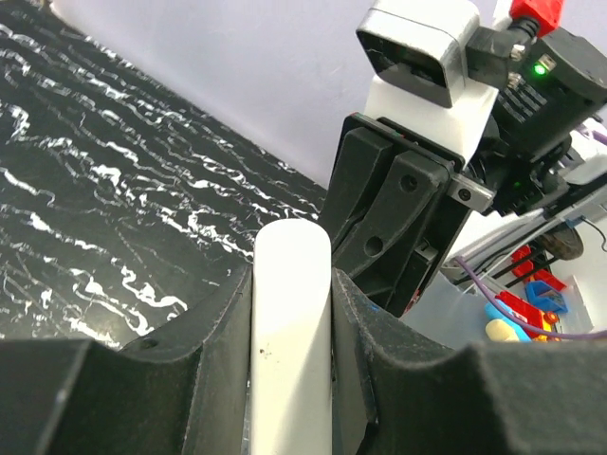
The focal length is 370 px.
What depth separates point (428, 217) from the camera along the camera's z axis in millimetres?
173

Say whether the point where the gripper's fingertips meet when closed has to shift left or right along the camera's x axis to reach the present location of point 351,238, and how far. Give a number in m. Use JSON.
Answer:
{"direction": "right", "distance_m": 0.028}

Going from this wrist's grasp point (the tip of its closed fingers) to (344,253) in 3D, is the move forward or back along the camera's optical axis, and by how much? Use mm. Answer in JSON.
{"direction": "forward", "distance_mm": 31}

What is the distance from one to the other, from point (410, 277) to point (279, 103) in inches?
22.94

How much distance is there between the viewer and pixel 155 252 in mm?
508

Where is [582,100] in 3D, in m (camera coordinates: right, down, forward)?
(0.138, -0.062, 0.177)

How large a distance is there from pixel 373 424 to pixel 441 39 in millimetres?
127

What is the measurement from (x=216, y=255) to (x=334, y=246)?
395mm

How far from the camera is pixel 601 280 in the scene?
2.368 m

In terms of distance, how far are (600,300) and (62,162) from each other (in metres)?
2.930

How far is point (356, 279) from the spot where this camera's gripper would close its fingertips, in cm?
5.9

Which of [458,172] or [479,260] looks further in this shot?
[479,260]

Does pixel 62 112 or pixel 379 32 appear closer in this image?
pixel 379 32

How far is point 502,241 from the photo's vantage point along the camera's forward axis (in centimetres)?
74.6

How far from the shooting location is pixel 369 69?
0.621 metres

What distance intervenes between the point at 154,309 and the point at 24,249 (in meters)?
0.163

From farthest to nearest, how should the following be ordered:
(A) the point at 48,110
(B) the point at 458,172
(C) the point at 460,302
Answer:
(C) the point at 460,302 → (A) the point at 48,110 → (B) the point at 458,172

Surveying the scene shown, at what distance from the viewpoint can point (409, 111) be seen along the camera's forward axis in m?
0.177

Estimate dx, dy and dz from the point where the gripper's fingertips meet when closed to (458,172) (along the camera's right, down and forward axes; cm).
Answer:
(7.6, -4.5, 2.1)

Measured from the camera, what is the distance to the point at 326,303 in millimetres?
127

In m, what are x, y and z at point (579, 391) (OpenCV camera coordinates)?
(0.024, 0.014, 0.031)

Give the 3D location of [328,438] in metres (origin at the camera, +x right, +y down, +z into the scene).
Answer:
(0.010, 0.068, 0.120)

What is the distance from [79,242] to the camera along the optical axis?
465 mm

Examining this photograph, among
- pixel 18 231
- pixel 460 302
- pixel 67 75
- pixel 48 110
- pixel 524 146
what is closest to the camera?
pixel 524 146

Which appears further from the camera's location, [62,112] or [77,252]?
[62,112]

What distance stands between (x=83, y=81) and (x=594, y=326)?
113.32 inches

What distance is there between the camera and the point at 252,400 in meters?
0.121
